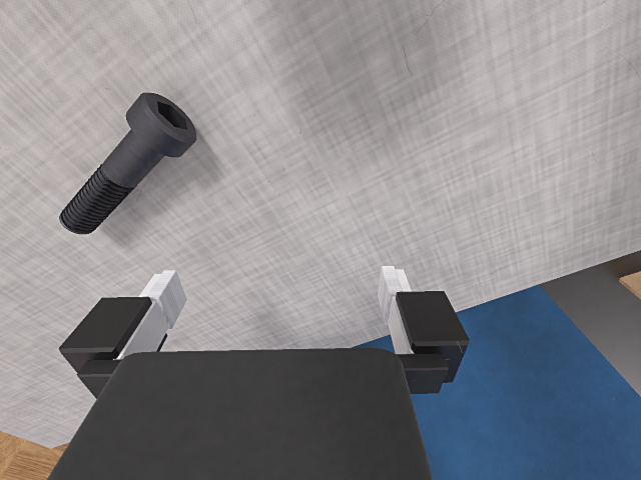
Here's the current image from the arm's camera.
Measured at the fingertips, my distance to the spot at pixel column 30, row 313 is 264 mm.
Distance from the fingertips to the bolt at column 130, row 160: 103 mm.
The approach depth from the fingertips to the spot at pixel column 584, row 146 is about 80 mm.
The TCP must translate sideways to align with the spot at pixel column 185, row 220, by 75 mm left.
In this image, the spot at pixel column 584, row 146 sits on the gripper's right.
The approach depth from the fingertips to the spot at pixel column 185, row 220 is about 76 mm.
